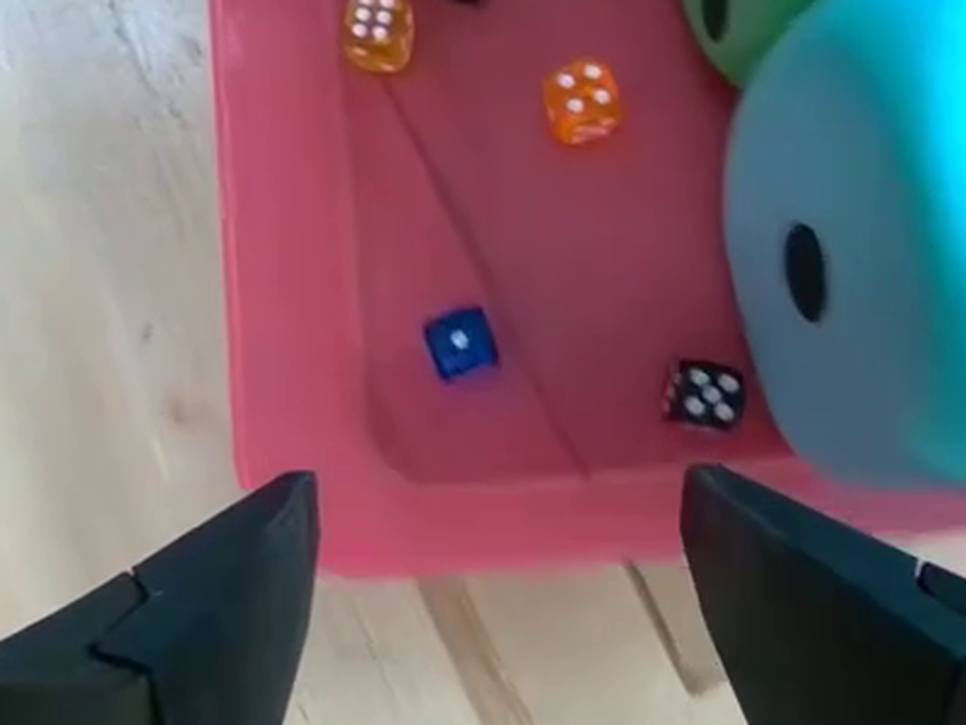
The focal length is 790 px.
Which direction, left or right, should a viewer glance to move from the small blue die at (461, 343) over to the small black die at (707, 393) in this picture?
right
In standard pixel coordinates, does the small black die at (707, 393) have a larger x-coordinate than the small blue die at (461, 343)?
yes
